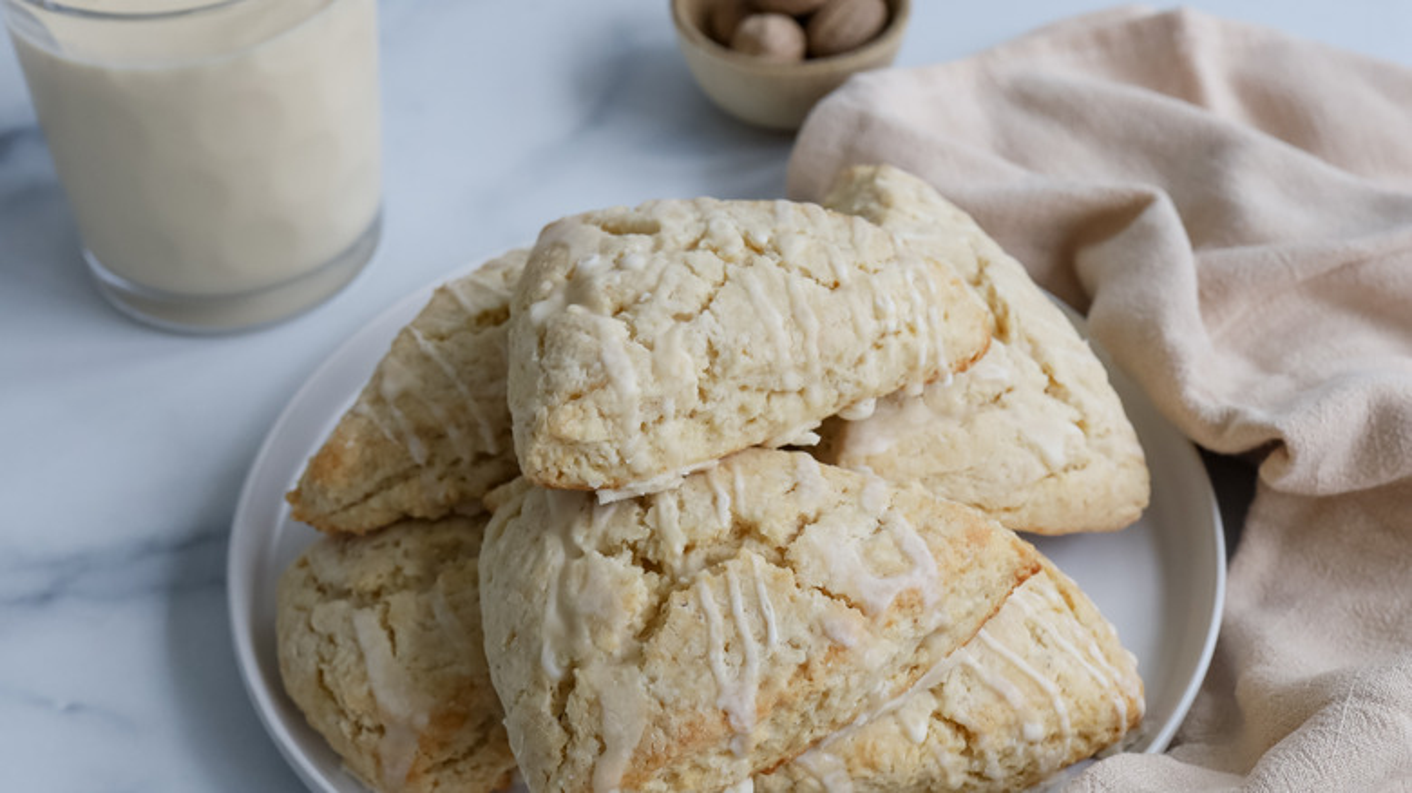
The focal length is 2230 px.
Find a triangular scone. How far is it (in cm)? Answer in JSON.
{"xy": [715, 334], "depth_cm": 47.6}
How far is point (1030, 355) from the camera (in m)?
0.54
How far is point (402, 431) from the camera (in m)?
0.52
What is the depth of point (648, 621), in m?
0.47
